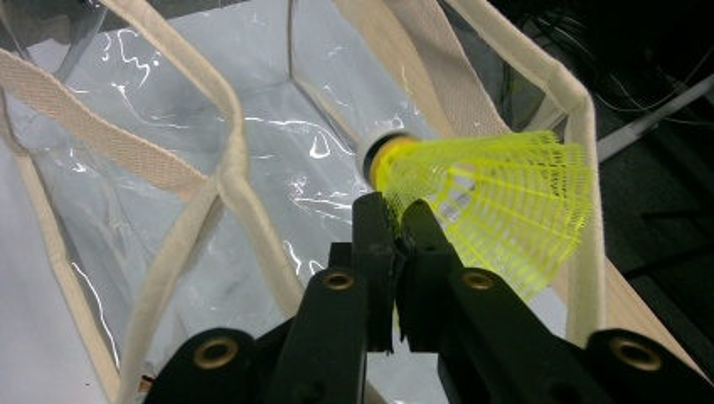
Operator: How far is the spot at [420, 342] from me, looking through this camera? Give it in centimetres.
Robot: roughly 8.1 centimetres
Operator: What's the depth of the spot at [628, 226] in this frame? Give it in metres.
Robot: roughly 1.168 metres
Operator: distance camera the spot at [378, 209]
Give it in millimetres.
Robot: roughly 102 millimetres
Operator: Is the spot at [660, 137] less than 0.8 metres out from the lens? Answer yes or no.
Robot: no
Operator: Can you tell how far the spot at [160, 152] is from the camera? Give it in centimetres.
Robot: roughly 13.4 centimetres
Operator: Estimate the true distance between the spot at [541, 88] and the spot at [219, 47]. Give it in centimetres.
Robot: roughly 31.1 centimetres
